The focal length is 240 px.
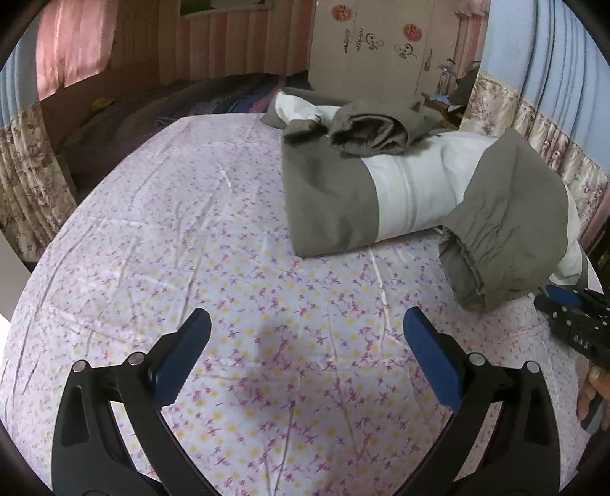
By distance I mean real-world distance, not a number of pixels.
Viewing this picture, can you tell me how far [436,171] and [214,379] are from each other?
23.5 centimetres

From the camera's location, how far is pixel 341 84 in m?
2.085

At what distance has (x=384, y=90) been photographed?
6.833 feet

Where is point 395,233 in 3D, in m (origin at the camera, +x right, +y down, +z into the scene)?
(0.079, -0.010, 0.195)

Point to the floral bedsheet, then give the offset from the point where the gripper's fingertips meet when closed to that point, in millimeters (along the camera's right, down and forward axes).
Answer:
(214,267), offset (-71, -17, 44)

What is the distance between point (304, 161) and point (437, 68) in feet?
9.414

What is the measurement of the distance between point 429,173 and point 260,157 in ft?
0.719

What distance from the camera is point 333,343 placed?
0.142 metres

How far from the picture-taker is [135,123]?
1.121 m

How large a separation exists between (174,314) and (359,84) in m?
2.703

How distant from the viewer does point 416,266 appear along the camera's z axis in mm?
193

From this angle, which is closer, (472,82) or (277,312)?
(277,312)

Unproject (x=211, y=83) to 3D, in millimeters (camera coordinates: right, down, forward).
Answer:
(-979, -1675, 1879)

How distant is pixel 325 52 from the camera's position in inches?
72.07

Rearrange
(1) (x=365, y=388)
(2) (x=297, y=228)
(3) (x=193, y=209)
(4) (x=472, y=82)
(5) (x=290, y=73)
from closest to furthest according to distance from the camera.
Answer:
(1) (x=365, y=388)
(2) (x=297, y=228)
(3) (x=193, y=209)
(4) (x=472, y=82)
(5) (x=290, y=73)

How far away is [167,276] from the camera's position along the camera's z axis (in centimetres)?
16.2

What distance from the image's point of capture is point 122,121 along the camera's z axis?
1146mm

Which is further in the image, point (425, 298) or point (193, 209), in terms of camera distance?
point (193, 209)
